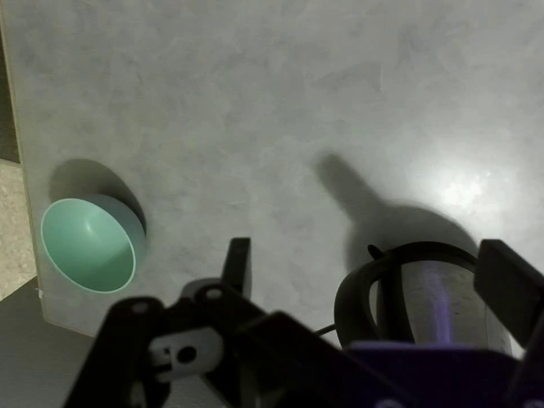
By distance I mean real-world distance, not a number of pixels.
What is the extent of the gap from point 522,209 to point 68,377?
76.1 cm

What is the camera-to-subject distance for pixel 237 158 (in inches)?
21.72

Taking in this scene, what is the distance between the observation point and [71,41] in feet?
1.81

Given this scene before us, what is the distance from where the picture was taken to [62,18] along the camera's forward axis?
1.784ft

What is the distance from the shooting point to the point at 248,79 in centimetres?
50.5

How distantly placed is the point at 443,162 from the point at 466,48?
0.413 feet

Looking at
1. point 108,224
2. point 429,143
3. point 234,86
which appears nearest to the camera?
point 429,143

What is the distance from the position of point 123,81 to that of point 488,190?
476 millimetres

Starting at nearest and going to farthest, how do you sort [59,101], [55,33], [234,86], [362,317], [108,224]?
[362,317], [234,86], [55,33], [59,101], [108,224]

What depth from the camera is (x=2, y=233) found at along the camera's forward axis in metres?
1.86

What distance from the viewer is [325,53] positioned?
18.46 inches

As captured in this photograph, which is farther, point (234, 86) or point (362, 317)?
point (234, 86)

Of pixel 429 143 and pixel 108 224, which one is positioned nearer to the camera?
pixel 429 143

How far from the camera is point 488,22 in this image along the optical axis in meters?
0.41

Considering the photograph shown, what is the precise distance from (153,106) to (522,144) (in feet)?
1.48

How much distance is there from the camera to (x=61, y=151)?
24.79 inches

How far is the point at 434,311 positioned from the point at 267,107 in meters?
0.30

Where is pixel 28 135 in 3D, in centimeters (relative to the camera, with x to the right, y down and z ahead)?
(-36.2, -10.3, 63.6)

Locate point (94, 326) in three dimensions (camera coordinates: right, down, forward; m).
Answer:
(-0.328, 0.226, 0.783)

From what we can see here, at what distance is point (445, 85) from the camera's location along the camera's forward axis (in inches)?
17.58

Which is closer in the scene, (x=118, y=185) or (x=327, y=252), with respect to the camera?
(x=327, y=252)

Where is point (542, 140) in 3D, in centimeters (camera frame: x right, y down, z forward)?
(29.3, -6.9, 44.1)

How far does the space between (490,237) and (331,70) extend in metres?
0.28
